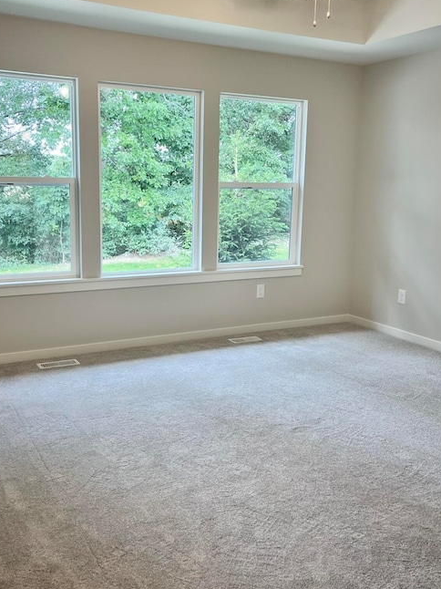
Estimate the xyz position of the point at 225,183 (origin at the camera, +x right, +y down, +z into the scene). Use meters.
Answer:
(0.04, -0.95, 4.57)

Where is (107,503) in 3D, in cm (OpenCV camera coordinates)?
(-46, 85, 224)

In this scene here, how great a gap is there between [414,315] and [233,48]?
273cm

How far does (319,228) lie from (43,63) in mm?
2801

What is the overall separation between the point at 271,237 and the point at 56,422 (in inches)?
107

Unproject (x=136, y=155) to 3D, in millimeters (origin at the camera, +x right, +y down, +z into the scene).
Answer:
(-665, -1098, 4171)

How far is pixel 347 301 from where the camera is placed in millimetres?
5422

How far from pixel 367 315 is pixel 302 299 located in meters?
0.66

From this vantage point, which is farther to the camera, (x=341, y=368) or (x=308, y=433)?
(x=341, y=368)

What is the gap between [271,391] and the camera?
11.5 ft

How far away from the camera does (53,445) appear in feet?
8.87

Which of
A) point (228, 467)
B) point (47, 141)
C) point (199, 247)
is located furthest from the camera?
point (199, 247)

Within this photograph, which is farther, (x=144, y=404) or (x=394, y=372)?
(x=394, y=372)

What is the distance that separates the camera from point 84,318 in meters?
4.14

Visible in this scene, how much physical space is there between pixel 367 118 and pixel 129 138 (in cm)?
230

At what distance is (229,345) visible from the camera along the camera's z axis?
14.7 feet

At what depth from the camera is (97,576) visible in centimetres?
183

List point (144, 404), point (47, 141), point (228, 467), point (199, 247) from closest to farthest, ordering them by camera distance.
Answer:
1. point (228, 467)
2. point (144, 404)
3. point (47, 141)
4. point (199, 247)

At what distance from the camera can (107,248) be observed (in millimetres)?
4216

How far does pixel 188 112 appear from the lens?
4330 mm

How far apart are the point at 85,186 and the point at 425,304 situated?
2.94 m

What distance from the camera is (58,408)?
3131mm

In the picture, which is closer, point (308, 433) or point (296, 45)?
point (308, 433)
